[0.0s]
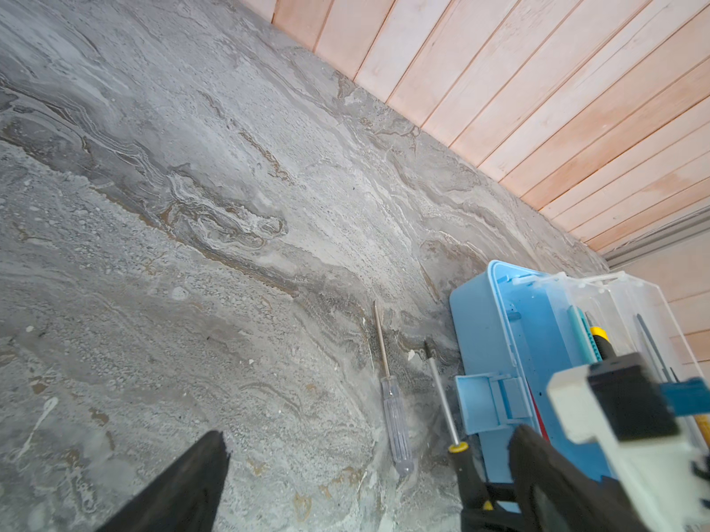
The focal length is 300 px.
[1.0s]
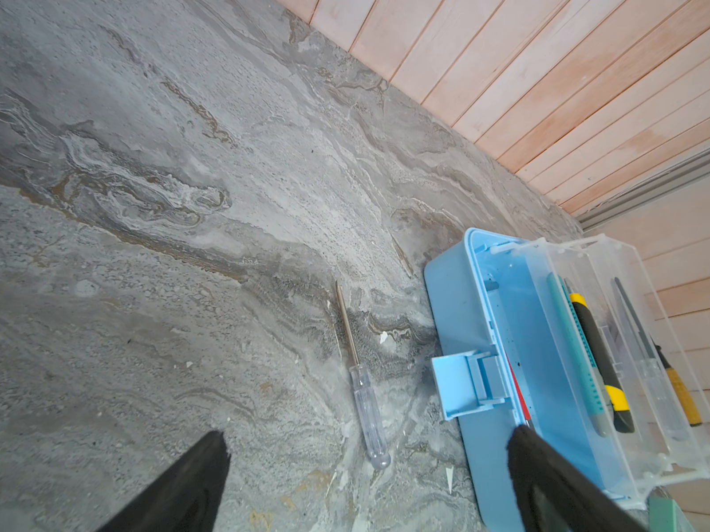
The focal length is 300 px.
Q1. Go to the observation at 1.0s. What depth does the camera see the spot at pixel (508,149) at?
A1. 0.608 meters, roughly.

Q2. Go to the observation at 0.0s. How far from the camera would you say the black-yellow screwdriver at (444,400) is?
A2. The depth is 0.291 meters.

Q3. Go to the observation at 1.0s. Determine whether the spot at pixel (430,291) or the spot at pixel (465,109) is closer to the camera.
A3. The spot at pixel (430,291) is nearer the lens.

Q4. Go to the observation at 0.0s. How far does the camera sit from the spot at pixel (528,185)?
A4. That's 0.630 meters.

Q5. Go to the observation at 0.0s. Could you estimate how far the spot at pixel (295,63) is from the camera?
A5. Roughly 0.410 meters.

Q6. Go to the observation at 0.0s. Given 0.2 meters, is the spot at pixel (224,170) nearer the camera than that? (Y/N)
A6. N.

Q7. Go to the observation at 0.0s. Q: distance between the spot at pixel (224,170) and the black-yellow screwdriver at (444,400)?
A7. 0.298 meters or so.

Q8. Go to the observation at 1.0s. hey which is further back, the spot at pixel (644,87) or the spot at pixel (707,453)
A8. It's the spot at pixel (644,87).

